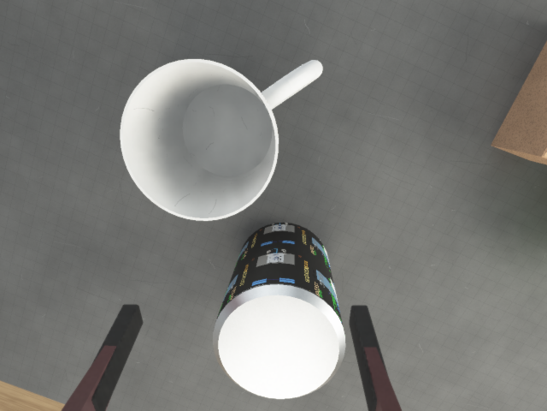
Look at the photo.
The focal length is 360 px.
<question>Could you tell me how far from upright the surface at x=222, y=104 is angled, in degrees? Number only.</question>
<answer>90</answer>
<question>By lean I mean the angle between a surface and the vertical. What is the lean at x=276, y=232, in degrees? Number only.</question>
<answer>0</answer>
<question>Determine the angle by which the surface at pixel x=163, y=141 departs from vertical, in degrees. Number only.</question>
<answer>5</answer>
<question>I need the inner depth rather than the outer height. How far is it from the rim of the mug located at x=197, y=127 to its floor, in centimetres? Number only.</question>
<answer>8.5</answer>
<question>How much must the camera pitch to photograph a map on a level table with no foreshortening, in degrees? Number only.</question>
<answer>16</answer>
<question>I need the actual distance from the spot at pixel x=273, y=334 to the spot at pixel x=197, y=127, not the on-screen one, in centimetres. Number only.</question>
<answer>16.1</answer>
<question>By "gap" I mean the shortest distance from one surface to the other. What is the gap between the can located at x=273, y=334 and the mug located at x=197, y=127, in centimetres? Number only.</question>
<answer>3.7</answer>
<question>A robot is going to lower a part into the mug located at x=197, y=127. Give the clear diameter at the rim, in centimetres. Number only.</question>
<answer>8.2</answer>
